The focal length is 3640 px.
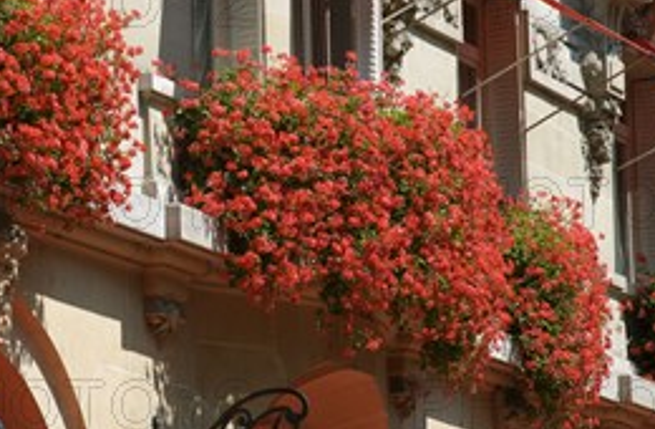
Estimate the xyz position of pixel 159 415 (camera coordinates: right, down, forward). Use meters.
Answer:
(-0.90, 1.08, 19.65)

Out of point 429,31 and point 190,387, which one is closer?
point 190,387

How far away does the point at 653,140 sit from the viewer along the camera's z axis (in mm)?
28568

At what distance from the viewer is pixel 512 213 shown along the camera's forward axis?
23537 mm

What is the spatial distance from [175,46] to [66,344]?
2.50m

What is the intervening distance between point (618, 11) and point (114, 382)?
9.47 m

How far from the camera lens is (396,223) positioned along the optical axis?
66.4 feet

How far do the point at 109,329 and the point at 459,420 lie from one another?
4.63 m

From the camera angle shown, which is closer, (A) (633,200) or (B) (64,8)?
(B) (64,8)

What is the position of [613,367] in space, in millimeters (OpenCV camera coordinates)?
(2003, 1069, 25626)

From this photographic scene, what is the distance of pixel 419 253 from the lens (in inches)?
803

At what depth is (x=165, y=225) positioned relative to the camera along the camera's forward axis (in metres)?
19.2

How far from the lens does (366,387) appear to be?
71.9 feet

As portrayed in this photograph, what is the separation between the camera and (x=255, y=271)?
19564 mm

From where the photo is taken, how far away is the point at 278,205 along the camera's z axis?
19.7m

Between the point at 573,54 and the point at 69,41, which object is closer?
the point at 69,41

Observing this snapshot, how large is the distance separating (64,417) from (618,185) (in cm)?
1009

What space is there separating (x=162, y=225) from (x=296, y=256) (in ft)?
3.00

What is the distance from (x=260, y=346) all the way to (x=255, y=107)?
1.52 m

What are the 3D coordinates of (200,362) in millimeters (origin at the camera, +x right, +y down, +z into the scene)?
(-707, 820, 20230)

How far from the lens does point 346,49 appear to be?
22.3 m
